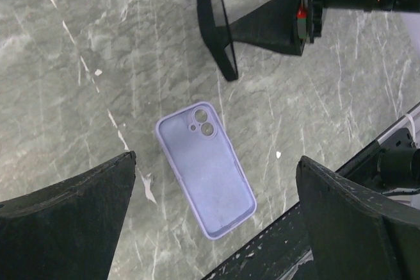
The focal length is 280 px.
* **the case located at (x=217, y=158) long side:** 15 centimeters.
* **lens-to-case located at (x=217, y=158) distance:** 33 centimeters.
